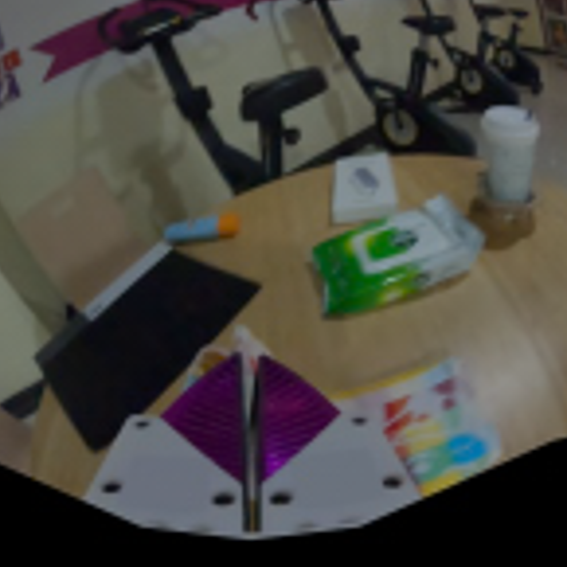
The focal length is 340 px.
(1) What's nearer the camera in this picture, the point at column 107, row 87 or the point at column 68, row 490?
Solution: The point at column 68, row 490, I think.
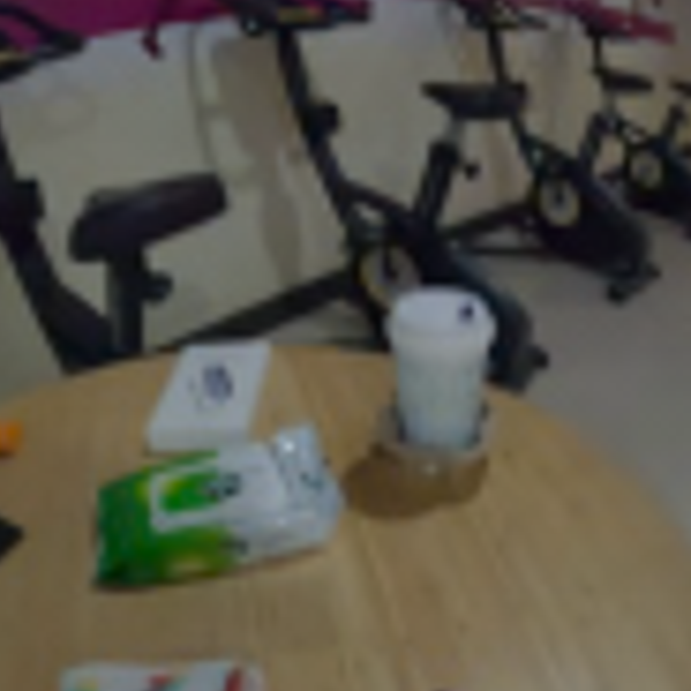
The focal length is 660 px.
(2) What's nearer the camera in this picture, the point at column 364, row 56 or the point at column 349, row 649?
Solution: The point at column 349, row 649, I think.
